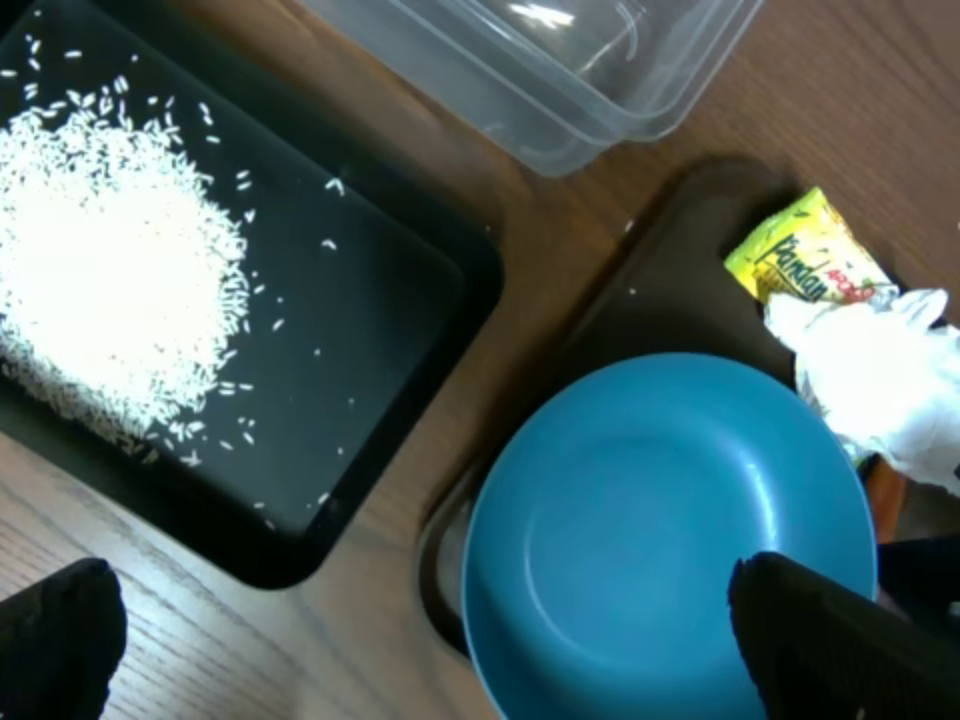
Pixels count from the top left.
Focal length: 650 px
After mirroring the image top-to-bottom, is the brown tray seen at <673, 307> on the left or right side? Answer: Right.
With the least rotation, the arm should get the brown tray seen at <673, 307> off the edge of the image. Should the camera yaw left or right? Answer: Left.
